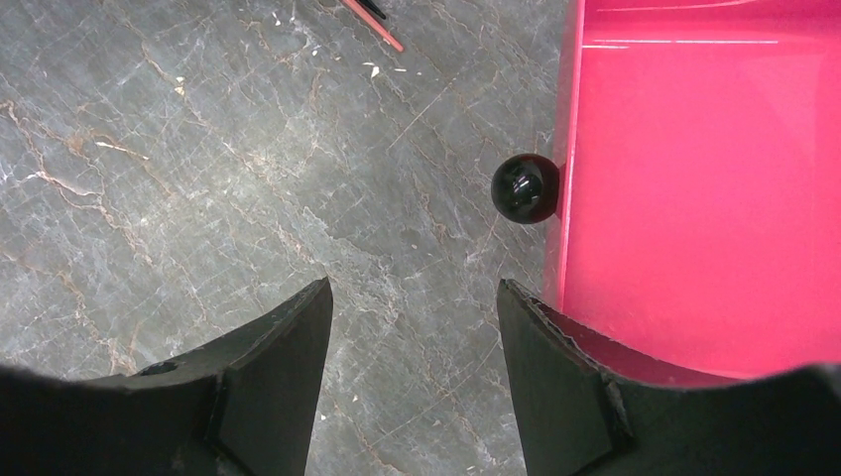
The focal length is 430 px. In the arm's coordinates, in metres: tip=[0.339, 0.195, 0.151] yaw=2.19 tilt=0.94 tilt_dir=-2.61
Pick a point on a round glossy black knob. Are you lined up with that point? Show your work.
Round glossy black knob: at (527, 178)
Where the gripper would land if lowered straight down: (390, 274)
Error right in the picture ≈ 0.049 m
Error up in the picture ≈ 0.043 m
Picture right, in the arm's axes = (cos(yaw), sin(yaw)) = (cos(2.19), sin(2.19)) = (-0.580, 0.814)
Picture up, in the arm's axes = (-sin(yaw), cos(yaw)) = (-0.814, -0.580)
Move = error right × picture right + error up × picture up = 0.049 × (-0.580, 0.814) + 0.043 × (-0.814, -0.580) = (-0.063, 0.015) m
Target = tip + move = (0.339, 0.195) + (-0.063, 0.015) = (0.276, 0.210) m
Length of the move = √((-0.063)² + 0.015²) = 0.065 m
Lined up (within 0.02 m)? 0.065 ≥ 0.02, so no
